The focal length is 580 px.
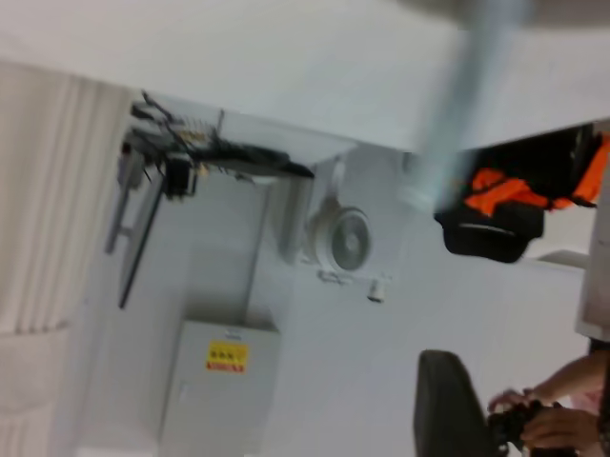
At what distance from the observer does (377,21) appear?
33.7 centimetres

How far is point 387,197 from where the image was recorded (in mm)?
2066

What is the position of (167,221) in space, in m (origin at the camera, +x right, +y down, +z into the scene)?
(-0.557, -0.052, 2.431)

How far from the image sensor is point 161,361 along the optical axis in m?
2.459

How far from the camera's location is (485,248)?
1.942m

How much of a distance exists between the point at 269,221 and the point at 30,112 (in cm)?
188.4

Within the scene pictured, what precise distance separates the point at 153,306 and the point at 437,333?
126.3 cm

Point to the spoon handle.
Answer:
(469, 95)

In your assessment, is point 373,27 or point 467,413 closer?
point 467,413

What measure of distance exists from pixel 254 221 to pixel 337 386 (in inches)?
32.25

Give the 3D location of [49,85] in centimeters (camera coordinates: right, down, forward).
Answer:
(-27.9, -16.5, 65.0)

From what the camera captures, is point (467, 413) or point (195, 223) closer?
point (467, 413)

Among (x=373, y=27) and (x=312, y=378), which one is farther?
(x=312, y=378)

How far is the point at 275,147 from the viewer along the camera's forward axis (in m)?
1.240

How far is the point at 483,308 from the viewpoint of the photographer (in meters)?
2.689

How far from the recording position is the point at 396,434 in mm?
2627

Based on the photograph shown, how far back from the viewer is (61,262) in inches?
27.37

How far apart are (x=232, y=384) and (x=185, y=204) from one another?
797 mm
